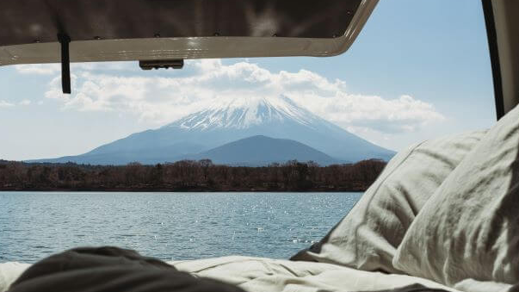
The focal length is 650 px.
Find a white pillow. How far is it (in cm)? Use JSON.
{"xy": [391, 206], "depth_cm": 141.2}
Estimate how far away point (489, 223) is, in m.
1.108
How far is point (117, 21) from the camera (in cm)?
191.2
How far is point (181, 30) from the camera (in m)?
1.956
